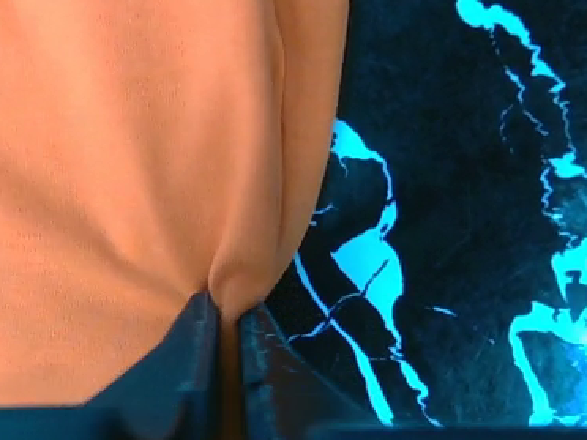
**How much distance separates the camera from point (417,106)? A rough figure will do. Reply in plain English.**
Depth: 0.14 m.

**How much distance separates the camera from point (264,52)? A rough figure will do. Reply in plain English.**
Depth: 0.13 m.

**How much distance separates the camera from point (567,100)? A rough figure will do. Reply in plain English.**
Depth: 0.13 m.

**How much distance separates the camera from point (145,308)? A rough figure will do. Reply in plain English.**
Depth: 0.14 m.

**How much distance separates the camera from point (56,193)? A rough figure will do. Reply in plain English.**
Depth: 0.14 m.

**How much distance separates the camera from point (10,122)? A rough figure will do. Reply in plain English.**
Depth: 0.14 m.

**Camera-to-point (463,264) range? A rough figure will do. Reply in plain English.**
Roughly 0.14 m from the viewpoint.

